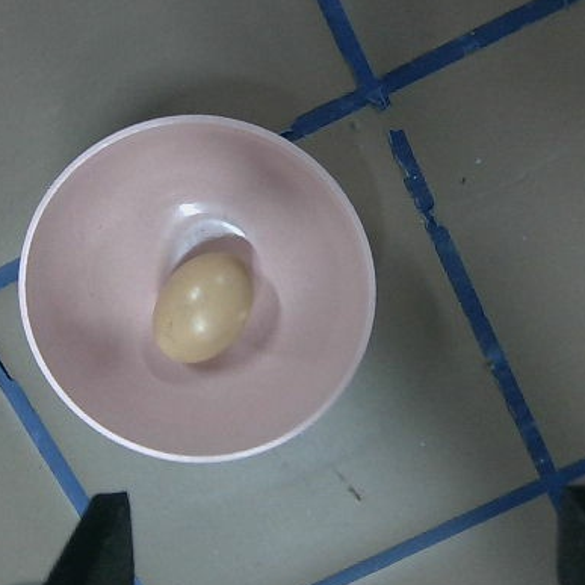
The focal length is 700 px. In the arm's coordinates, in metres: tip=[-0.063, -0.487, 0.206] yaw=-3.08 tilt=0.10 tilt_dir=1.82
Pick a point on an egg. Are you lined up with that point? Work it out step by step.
Egg: at (201, 307)
Where the gripper would land: (303, 294)
Error right in the image ≈ -0.048 m
Error up in the image ≈ 0.000 m
Image right, in the arm's axes = (cos(yaw), sin(yaw)) = (cos(-3.08), sin(-3.08)) = (-0.998, -0.062)
Image up, in the arm's axes = (-sin(yaw), cos(yaw)) = (0.062, -0.998)
Move = error right * image right + error up * image up = -0.048 * (-0.998, -0.062) + 0.000 * (0.062, -0.998) = (0.048, 0.003) m
New position = tip + move = (-0.063, -0.487) + (0.048, 0.003) = (-0.015, -0.484) m
Length of the move = sqrt(0.048^2 + 0.003^2) = 0.048 m
Lined up (within 0.02 m)? 0.048 >= 0.02, so no
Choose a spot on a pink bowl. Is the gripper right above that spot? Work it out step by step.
Pink bowl: at (168, 189)
Where the gripper would land: (303, 294)
Error right in the image ≈ -0.065 m
Error up in the image ≈ 0.052 m
Image right, in the arm's axes = (cos(yaw), sin(yaw)) = (cos(-3.08), sin(-3.08)) = (-0.998, -0.062)
Image up, in the arm's axes = (-sin(yaw), cos(yaw)) = (0.062, -0.998)
Move = error right * image right + error up * image up = -0.065 * (-0.998, -0.062) + 0.052 * (0.062, -0.998) = (0.068, -0.048) m
New position = tip + move = (-0.063, -0.487) + (0.068, -0.048) = (0.005, -0.535) m
Length of the move = sqrt(0.068^2 + (-0.048)^2) = 0.083 m
Lined up (within 0.02 m)? 0.083 >= 0.02, so no
